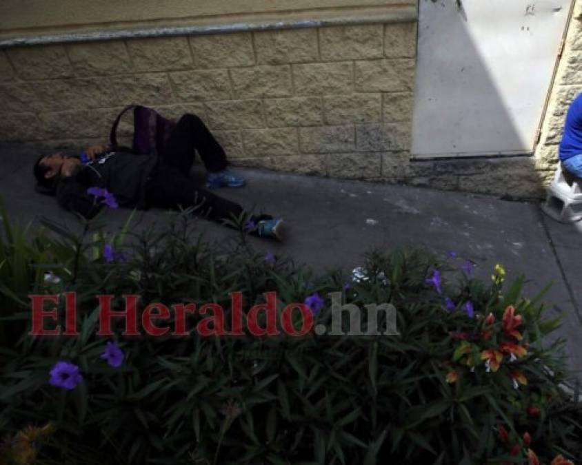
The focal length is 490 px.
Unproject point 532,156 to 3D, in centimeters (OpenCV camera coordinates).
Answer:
(193, -61, 391)

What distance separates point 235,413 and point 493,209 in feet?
10.7

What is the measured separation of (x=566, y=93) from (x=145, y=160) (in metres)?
3.16

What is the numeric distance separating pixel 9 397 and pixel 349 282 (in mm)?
1094

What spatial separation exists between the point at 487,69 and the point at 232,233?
221 cm

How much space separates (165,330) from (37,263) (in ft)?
1.87

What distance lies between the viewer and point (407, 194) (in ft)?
13.1

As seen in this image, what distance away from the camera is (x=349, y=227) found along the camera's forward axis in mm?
3588

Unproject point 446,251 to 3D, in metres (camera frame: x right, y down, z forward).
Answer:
(1.08, 0.13, 3.41)

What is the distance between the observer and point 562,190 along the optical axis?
373 cm

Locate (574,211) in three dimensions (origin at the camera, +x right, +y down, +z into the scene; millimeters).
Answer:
(2149, -157, 3719)

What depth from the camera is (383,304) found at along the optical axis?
1.57m

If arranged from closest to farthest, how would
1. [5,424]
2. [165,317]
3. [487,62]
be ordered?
[5,424], [165,317], [487,62]

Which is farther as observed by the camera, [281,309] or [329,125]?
[329,125]

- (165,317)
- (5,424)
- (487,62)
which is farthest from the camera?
(487,62)

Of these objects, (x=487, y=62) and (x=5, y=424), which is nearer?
(x=5, y=424)

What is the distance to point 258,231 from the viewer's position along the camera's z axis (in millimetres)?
3328

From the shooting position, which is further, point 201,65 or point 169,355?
point 201,65

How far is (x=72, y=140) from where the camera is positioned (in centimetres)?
418

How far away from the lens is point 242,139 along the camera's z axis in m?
4.00

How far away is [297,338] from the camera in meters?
1.44

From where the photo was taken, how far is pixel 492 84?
12.0ft

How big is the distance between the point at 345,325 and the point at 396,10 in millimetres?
2616
